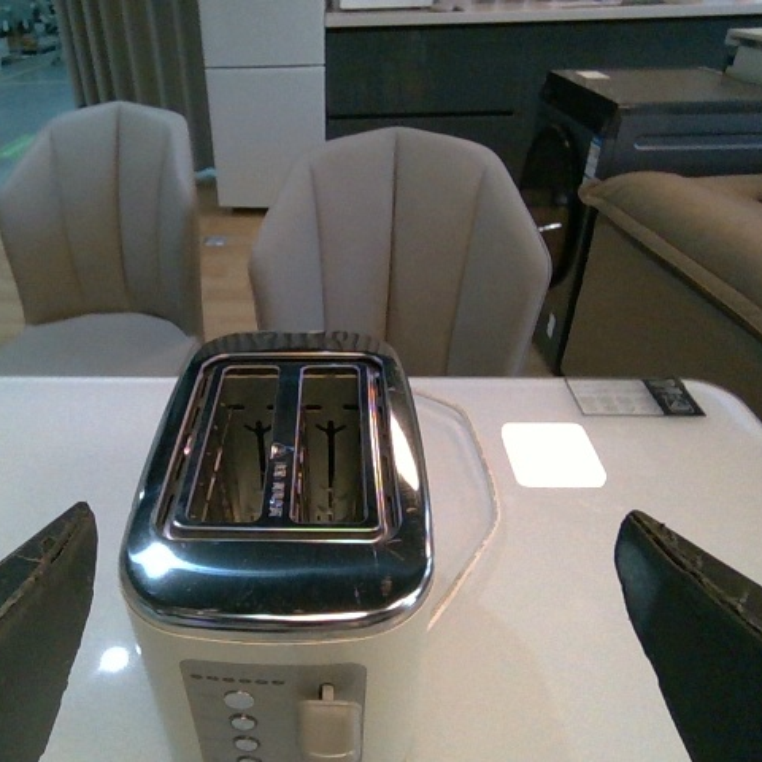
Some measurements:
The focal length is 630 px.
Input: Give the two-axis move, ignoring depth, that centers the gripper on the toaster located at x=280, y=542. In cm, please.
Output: left by 1.9, down by 14.1
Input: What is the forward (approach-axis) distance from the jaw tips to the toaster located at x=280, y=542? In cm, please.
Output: 14.5
